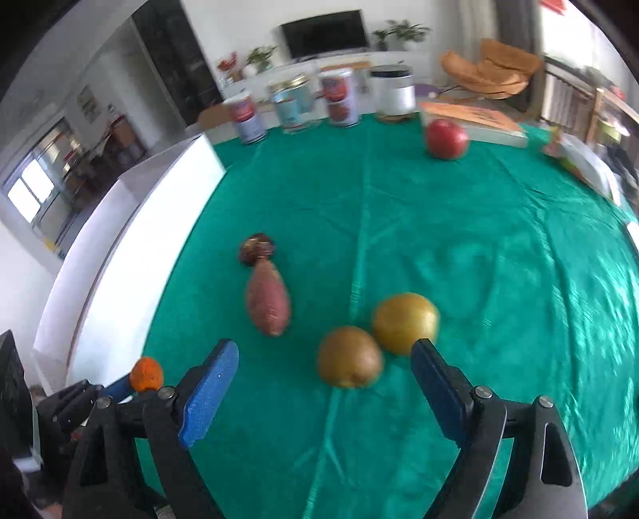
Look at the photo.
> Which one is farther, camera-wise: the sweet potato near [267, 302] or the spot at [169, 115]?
The spot at [169, 115]
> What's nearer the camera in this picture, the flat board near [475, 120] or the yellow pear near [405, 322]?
The yellow pear
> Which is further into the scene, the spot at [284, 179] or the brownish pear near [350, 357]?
The spot at [284, 179]
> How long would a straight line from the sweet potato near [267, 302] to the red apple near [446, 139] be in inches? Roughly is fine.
12 inches
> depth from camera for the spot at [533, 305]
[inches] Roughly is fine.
7 inches
